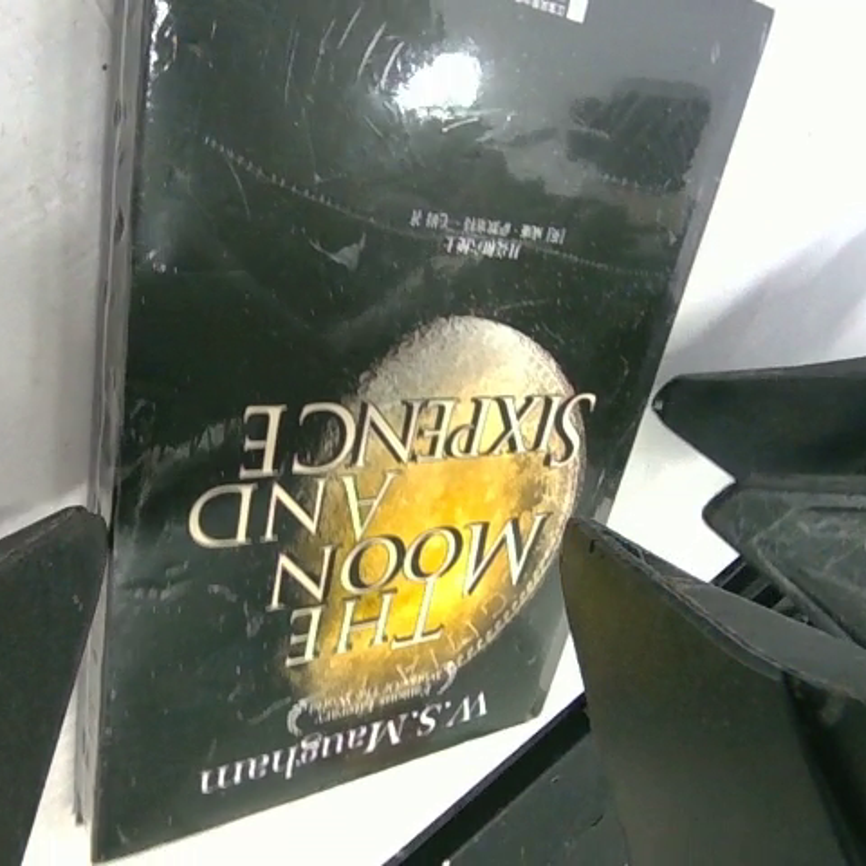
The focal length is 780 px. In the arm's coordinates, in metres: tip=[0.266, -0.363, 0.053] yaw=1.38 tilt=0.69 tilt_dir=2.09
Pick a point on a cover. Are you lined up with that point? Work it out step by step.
Cover: pixel (426, 166)
Going straight down, the gripper lands at: (282, 487)
Gap right in the image: about 0.033 m
Gap up in the image: about 0.062 m
Image right, in the arm's axes = (cos(yaw), sin(yaw)) = (cos(1.38), sin(1.38)) = (0.190, 0.982)
Image up, in the arm's axes = (-sin(yaw), cos(yaw)) = (-0.982, 0.190)
Move = gap right * image right + gap up * image up = 0.033 * (0.190, 0.982) + 0.062 * (-0.982, 0.190) = (-0.055, 0.044) m
Target = tip + move = (0.266, -0.363) + (-0.055, 0.044) = (0.211, -0.319) m
Distance to move = sqrt((-0.055)^2 + 0.044^2) = 0.070 m
Lined up (within 0.02 m)? 0.070 >= 0.02, so no
